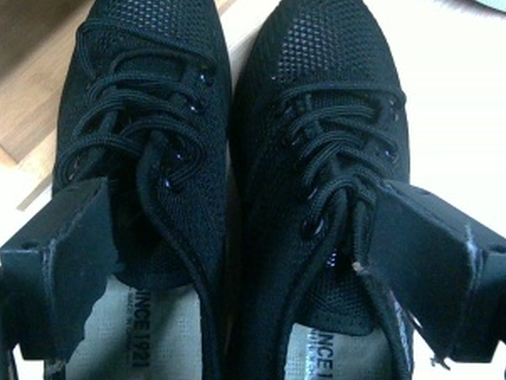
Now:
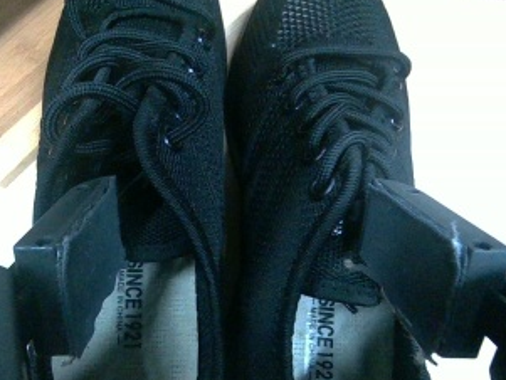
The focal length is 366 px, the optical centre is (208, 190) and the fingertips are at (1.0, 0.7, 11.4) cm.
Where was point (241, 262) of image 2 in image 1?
[242, 288]
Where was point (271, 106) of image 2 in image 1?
[270, 139]
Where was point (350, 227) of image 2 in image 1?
[343, 259]
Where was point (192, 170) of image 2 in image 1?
[192, 208]
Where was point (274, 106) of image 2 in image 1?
[273, 139]
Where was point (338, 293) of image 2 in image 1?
[331, 323]
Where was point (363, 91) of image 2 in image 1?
[358, 126]
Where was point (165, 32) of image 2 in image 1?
[169, 71]
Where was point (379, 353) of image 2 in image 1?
[377, 375]
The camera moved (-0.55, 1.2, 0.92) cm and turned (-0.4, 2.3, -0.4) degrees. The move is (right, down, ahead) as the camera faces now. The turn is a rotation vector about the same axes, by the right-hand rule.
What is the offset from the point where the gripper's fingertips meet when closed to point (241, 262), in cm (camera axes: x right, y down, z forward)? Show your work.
In image 1: (242, 288)
Lens distortion: small
With the camera's turn undone = (242, 288) rotated by (0.4, -2.3, 0.4) degrees = (227, 285)
Shift in y = 285 − 262 = 23 px
Pixels from centre = 285 − 190 = 95 px
Depth = (focal length × move down − pixels from centre × move ahead) ÷ shift = (366 × 1.2 − 95 × 0.92) ÷ 23 = (439.2 − 87.4) ÷ 23 = 351.8 ÷ 23 = 15.3 cm
Right of the camera = (x − centre x) × depth ÷ focal length = (241 − 208) × 15.3 ÷ 366 = 1.4 cm
Down from the camera = (y − centre y) × depth ÷ focal length = (262 − 190) × 15.3 ÷ 366 = 3.0 cm
From the fingertips = (right, down, depth) − fingertips = (1.4, 3.0, 15.3) − (1.0, 0.7, 11.4) = (0.4, 2.3, 3.9) cm
If I closed now, would that point be between the fingertips? no
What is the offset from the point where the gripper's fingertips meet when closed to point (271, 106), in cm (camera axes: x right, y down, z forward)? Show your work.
In image 1: (270, 139)
Lens distortion: small
With the camera's turn undone = (270, 139) rotated by (0.4, -2.3, 0.4) degrees = (255, 137)
Shift in y = 137 − 106 = 31 px
Pixels from centre = 137 − 190 = -53 px
Depth = (focal length × move down − pixels from centre × move ahead) ÷ shift = (366 × 1.2 − (-53) × 0.92) ÷ 31 = (439.2 − (-48.76)) ÷ 31 = 487.96 ÷ 31 = 15.7 cm
Right of the camera = (x − centre x) × depth ÷ focal length = (271 − 208) × 15.7 ÷ 366 = 2.7 cm
Down from the camera = (y − centre y) × depth ÷ focal length = (106 − 190) × 15.7 ÷ 366 = -3.6 cm
From the fingertips = (right, down, depth) − fingertips = (2.7, -3.6, 15.7) − (1.0, 0.7, 11.4) = (1.7, -4.3, 4.3) cm
If I closed now, would that point be between the fingertips? no
